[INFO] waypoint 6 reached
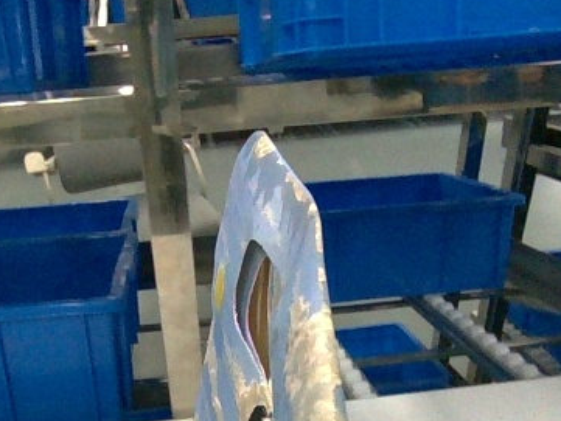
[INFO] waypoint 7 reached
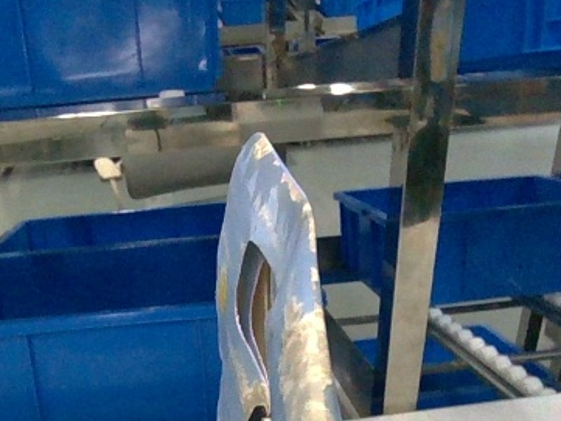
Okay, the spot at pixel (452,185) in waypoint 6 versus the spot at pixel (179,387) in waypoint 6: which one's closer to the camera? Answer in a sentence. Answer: It looks like the spot at pixel (179,387) in waypoint 6 is nearer.
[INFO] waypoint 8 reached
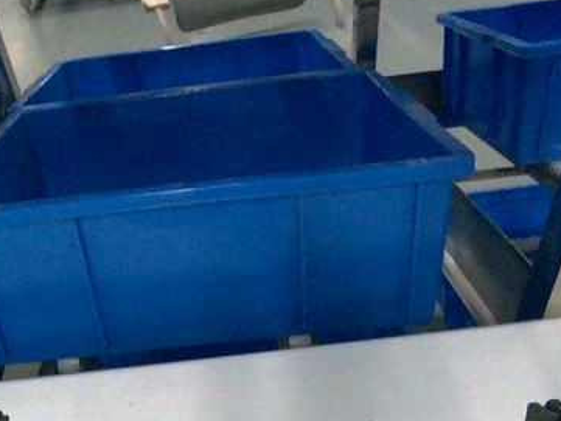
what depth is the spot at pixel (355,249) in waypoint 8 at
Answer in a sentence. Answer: Its depth is about 21.5 in.
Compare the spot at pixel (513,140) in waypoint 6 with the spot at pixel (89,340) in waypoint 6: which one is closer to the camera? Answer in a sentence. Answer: That would be the spot at pixel (89,340) in waypoint 6.
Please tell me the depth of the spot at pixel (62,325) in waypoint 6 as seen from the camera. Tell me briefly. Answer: Depth: 25.9 in.
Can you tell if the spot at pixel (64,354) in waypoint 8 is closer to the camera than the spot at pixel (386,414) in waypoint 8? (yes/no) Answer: No.
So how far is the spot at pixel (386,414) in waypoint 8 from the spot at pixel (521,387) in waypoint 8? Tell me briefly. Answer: Just about 4.0 in.
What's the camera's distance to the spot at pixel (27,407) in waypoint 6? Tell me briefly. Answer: Approximately 26.5 in.
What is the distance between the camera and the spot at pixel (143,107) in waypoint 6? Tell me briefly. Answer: Roughly 20.4 in.
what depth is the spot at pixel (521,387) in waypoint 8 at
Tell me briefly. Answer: Maybe 18.4 in.
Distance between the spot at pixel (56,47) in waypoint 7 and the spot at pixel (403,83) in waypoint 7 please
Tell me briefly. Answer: Around 16.6 in.
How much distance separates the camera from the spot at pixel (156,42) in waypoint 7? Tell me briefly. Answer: Around 30.1 in.
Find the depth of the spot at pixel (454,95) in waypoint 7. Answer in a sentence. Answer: It's about 21.1 in away.
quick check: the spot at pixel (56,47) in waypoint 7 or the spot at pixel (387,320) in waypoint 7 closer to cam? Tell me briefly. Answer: The spot at pixel (387,320) in waypoint 7, it seems.
